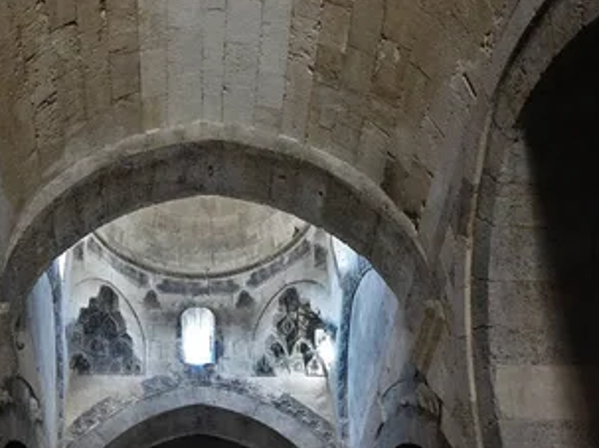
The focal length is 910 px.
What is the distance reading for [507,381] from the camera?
448 centimetres

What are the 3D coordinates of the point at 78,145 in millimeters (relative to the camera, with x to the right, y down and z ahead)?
(-1286, -463, 5210)

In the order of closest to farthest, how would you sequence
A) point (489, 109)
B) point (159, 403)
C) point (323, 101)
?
point (489, 109) < point (323, 101) < point (159, 403)

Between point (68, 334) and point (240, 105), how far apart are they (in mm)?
4783

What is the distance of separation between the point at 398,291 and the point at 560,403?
5.01 feet

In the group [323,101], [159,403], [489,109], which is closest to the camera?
[489,109]

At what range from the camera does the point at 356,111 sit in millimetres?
5234

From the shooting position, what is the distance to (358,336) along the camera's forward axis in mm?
8430

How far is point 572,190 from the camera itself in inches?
178

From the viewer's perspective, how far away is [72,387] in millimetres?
9252

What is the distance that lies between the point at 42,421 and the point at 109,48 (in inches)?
141

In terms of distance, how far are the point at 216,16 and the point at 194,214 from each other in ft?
20.8

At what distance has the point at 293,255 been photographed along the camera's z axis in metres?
10.5

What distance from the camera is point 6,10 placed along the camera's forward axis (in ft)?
13.9

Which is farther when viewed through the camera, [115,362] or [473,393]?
[115,362]

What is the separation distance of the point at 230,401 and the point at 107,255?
84.9 inches

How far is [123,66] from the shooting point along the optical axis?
502 cm

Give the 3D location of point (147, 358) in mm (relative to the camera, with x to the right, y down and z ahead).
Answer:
(-1670, 1479, 9849)

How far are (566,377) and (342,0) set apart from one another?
2.19 m

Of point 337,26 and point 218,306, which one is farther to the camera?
point 218,306

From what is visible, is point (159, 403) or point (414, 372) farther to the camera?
point (159, 403)

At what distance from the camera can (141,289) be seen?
10289 mm

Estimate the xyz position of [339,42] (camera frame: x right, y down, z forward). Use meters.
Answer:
(0.21, -0.98, 5.00)
